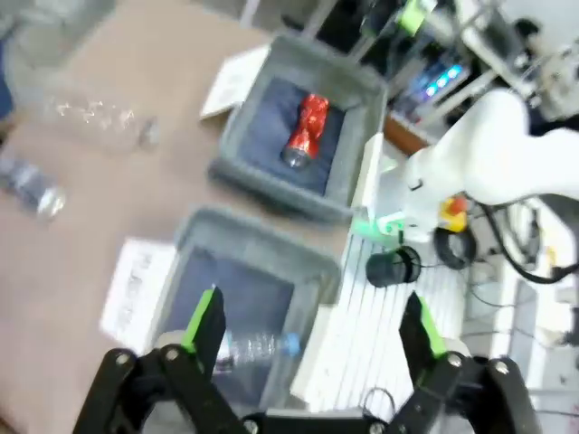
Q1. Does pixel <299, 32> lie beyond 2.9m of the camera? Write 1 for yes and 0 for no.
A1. 0

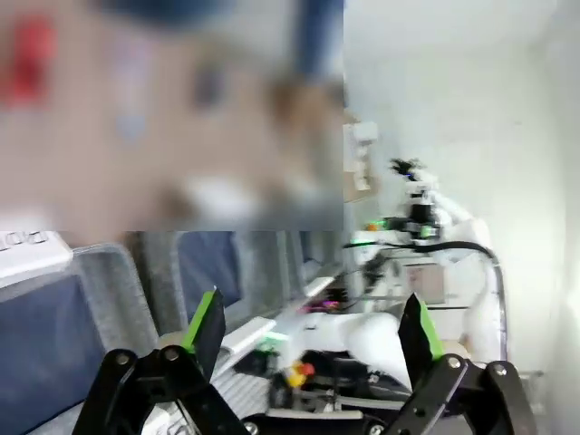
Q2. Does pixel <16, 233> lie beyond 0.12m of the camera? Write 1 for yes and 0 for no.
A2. 1

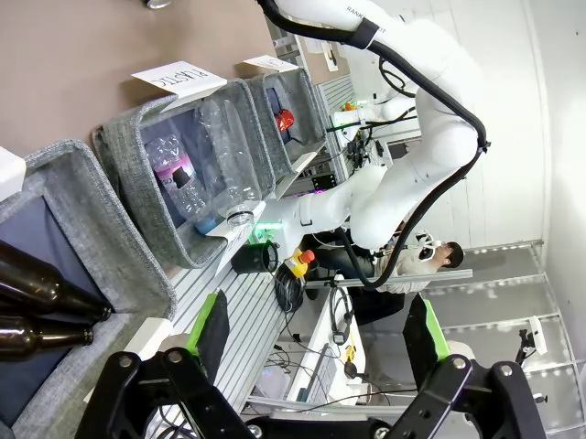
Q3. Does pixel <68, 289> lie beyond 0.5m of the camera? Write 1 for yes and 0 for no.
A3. 0

